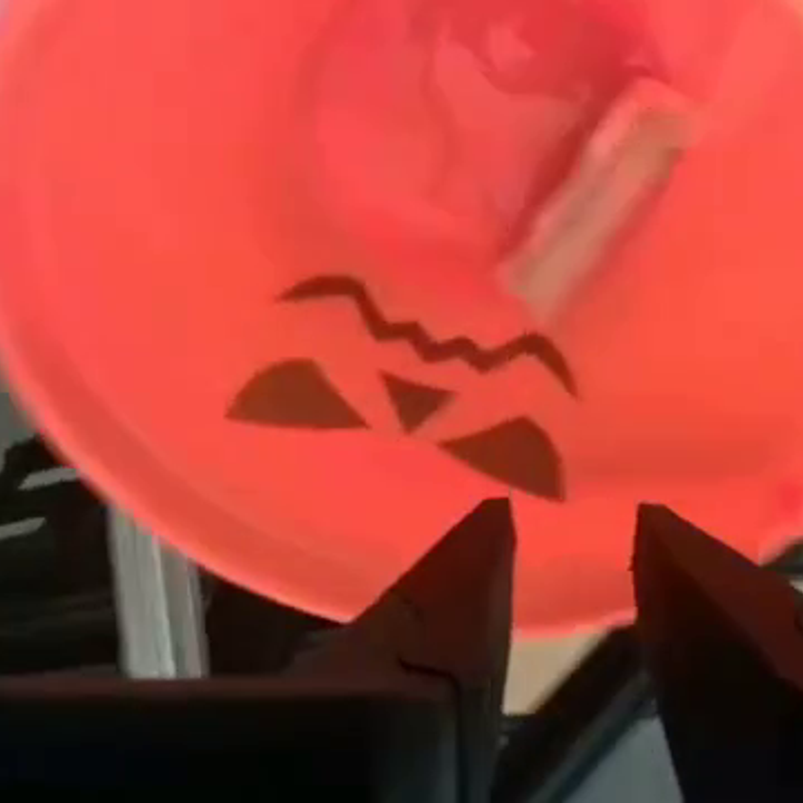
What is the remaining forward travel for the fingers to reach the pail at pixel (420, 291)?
Something like 117 mm.

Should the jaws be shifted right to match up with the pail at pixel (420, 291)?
No.

